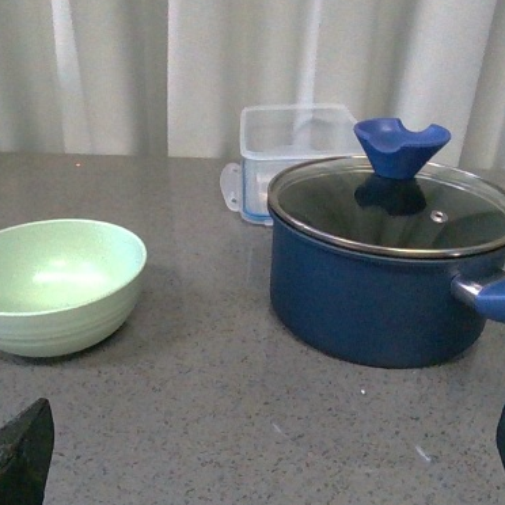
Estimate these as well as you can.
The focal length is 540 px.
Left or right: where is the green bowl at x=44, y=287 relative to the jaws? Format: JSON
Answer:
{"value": "left"}
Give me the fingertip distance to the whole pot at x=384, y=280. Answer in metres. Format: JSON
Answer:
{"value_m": 0.232}
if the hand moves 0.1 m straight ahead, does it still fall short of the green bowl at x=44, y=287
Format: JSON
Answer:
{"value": true}
